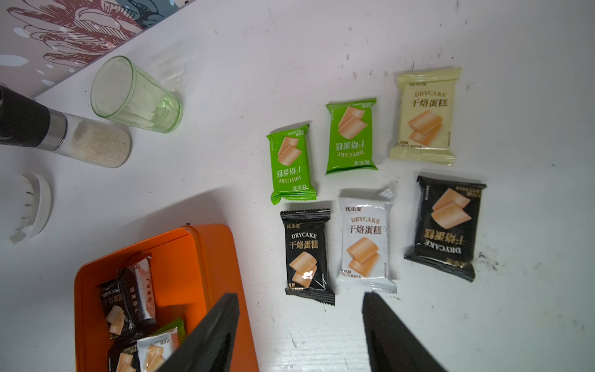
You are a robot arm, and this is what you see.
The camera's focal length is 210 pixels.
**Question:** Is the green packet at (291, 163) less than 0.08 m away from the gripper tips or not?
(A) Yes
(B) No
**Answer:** (B)

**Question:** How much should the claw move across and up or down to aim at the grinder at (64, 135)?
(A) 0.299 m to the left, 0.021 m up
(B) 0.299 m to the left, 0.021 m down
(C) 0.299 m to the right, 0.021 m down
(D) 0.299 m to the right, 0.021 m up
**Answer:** (A)

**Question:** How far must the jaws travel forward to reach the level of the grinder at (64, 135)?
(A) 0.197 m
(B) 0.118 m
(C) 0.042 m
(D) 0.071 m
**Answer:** (A)

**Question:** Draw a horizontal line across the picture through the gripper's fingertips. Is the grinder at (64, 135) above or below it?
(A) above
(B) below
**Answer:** (A)

